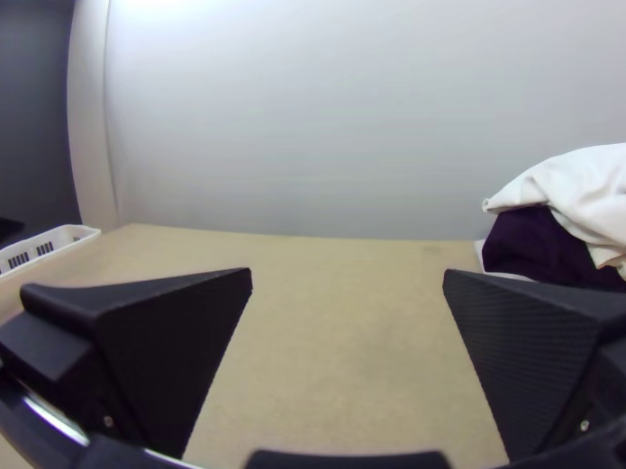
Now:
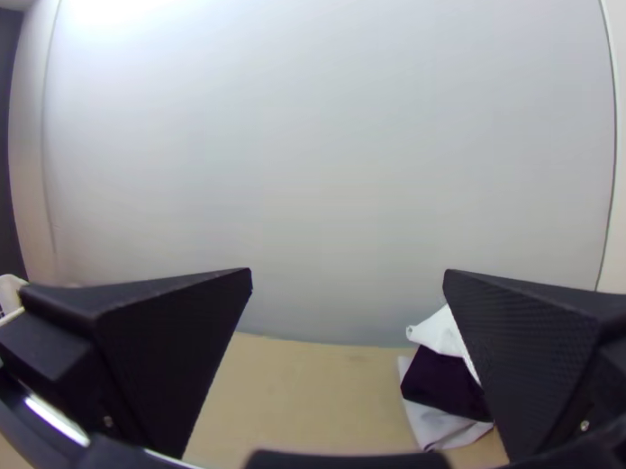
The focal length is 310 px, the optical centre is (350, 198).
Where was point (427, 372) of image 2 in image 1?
[511, 228]
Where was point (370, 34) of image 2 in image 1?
out of view
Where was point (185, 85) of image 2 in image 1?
[250, 18]
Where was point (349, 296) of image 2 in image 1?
[420, 201]
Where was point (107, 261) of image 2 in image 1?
[170, 200]
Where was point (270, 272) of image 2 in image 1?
[339, 181]
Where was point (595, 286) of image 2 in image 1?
out of view
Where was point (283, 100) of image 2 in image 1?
[345, 17]
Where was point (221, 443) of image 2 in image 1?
[276, 321]
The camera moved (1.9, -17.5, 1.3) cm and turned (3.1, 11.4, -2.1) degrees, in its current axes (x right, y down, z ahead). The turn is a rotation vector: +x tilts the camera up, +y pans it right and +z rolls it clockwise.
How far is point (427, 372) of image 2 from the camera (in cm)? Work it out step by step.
Same point in image 1: (511, 228)
Lens distortion: too large to triangulate
Depth ≈ 36.8 cm
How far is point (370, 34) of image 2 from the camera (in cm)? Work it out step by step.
Same point in image 1: out of view, so can't triangulate
Depth ≈ 56.5 cm
